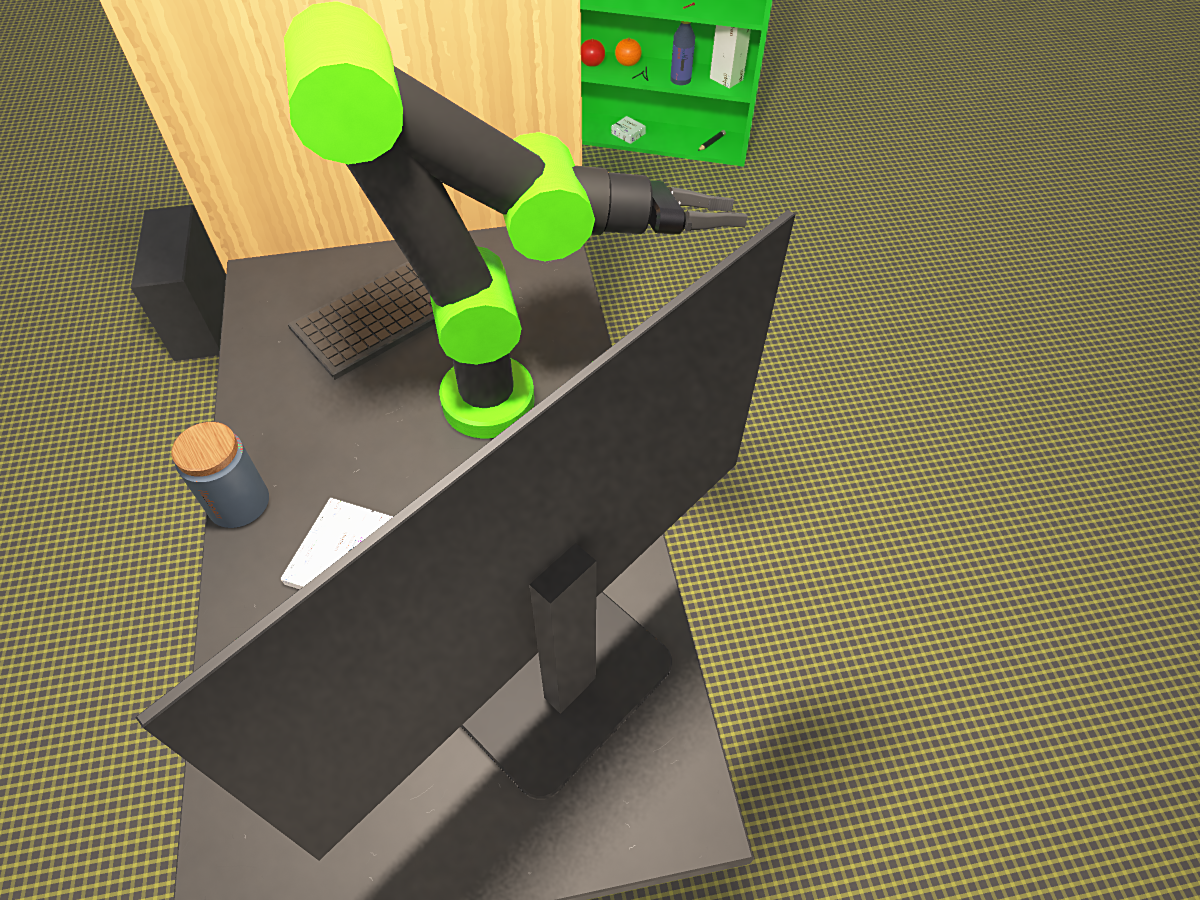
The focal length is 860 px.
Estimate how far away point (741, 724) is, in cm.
166.8
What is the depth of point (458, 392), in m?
1.151
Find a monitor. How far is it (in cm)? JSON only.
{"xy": [491, 585], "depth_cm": 66.1}
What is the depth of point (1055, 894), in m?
1.498
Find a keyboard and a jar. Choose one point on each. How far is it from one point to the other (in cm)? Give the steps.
Keyboard: at (366, 321), depth: about 125.2 cm
Jar: at (220, 474), depth: about 98.1 cm
Difference in the image plane: about 23.5 cm
Depth difference = 125.2 - 98.1 = 27.1 cm
Total distance = sqrt(difference in the image plane^2 + depth difference^2) = sqrt(23.5^2 + 27.1^2) = 35.9 cm
